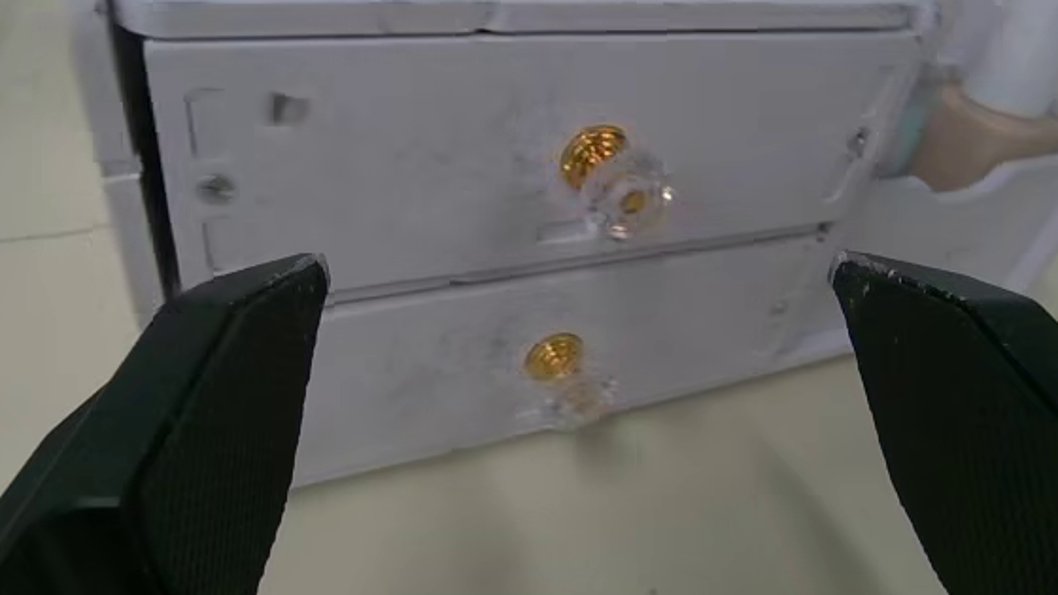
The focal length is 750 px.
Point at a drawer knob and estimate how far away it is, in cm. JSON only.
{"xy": [596, 157], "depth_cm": 14.1}
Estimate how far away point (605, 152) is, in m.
0.141
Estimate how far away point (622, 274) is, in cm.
16.4
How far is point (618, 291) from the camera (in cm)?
16.8
